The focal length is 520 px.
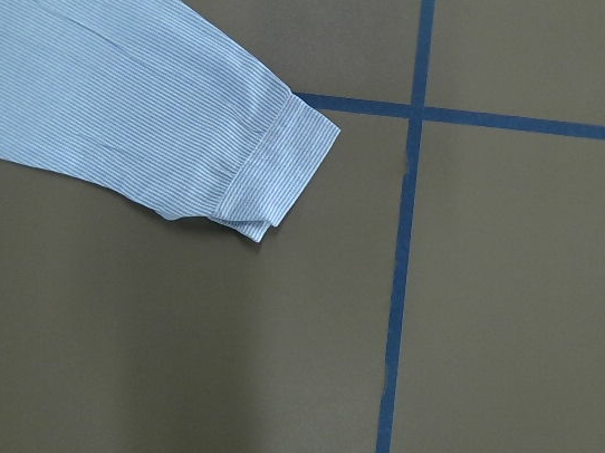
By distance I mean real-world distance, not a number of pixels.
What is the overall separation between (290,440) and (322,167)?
193mm

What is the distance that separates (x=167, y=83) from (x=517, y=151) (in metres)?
0.255

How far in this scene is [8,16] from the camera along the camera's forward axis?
1.214ft

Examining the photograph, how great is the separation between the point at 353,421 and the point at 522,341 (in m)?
0.134

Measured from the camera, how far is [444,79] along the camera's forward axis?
0.370 metres

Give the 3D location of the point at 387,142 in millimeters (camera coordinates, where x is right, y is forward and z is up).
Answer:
(61, 369, 60)

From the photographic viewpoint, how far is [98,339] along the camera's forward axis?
0.362 metres

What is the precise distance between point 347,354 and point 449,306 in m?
0.080

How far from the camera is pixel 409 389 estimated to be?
363mm

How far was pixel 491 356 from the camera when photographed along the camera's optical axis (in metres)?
0.364

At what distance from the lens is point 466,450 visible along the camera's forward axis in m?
0.361

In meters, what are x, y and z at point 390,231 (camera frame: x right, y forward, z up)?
(0.063, 0.367, -0.004)

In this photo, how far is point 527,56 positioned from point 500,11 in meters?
0.038

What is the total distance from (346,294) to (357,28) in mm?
191

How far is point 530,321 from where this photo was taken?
365 mm

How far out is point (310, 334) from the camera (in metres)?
0.364

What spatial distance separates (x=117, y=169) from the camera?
36.5 cm

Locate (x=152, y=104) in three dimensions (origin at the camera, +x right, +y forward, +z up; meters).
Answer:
(-0.106, 0.369, 0.086)
